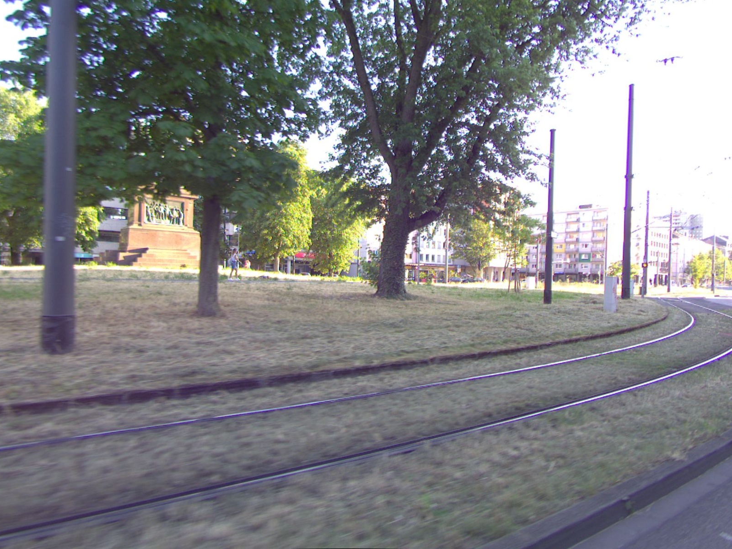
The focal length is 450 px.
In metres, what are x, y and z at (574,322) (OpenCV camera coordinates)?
(5.49, 1.22, 12.09)

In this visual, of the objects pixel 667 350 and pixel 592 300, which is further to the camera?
pixel 592 300

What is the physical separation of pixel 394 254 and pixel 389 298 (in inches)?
82.0

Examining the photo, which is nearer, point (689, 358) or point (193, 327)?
point (193, 327)

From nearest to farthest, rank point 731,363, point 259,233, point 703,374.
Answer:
1. point 703,374
2. point 731,363
3. point 259,233

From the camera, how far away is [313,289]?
17528 millimetres

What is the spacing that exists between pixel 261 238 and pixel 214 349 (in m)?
48.4

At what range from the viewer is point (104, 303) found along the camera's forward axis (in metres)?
10.2

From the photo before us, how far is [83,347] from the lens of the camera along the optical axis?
20.2 feet

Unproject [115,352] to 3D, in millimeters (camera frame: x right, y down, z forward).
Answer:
(-3364, 1014, 5931)

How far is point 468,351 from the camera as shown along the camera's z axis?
25.5 ft

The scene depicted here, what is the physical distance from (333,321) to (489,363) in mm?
3317

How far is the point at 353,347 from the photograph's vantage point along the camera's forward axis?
7.26 meters

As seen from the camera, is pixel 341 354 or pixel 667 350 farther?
pixel 667 350

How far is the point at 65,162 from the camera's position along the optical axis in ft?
19.8

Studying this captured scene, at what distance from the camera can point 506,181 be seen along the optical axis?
1596cm

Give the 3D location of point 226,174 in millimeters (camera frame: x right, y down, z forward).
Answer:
(-2431, -1663, 7747)

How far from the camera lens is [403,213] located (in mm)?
16665

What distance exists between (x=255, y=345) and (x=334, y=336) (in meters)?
1.45

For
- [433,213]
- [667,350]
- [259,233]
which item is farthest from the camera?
[259,233]

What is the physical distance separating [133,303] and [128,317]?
197 centimetres

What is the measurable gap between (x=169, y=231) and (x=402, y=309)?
2541 centimetres

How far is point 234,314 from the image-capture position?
9097 mm
